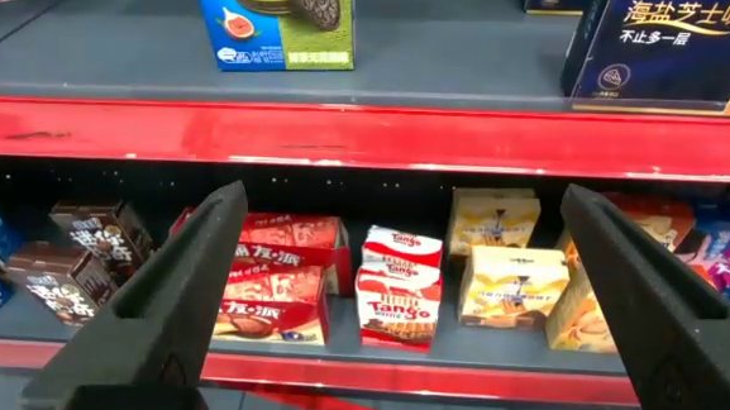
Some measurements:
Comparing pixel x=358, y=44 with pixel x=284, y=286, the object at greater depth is pixel x=284, y=286.
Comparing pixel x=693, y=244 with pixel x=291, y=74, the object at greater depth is pixel x=693, y=244.
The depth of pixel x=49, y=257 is 56.4 cm.
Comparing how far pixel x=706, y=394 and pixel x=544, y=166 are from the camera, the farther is pixel x=544, y=166.
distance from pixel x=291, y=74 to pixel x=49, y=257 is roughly 49.1 cm
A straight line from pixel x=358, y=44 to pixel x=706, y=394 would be 30.3 cm long.
